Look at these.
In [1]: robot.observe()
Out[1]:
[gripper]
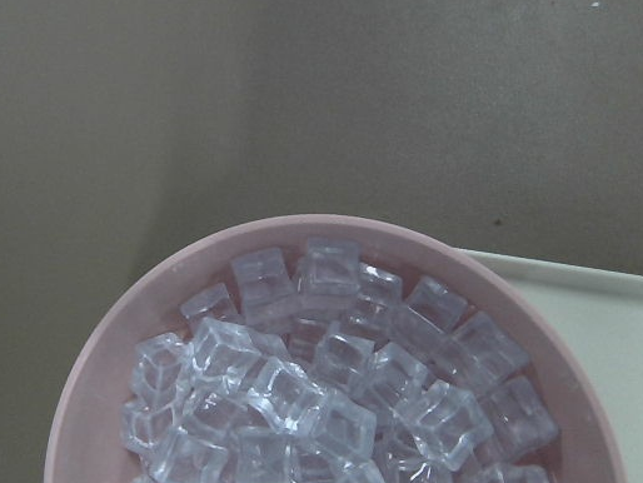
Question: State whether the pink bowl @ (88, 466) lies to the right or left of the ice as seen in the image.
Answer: Left.

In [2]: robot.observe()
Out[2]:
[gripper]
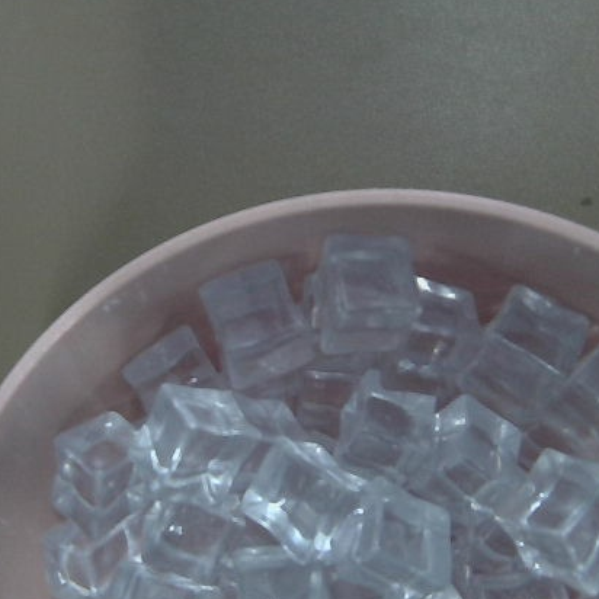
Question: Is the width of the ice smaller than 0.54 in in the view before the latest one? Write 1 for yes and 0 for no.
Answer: 0

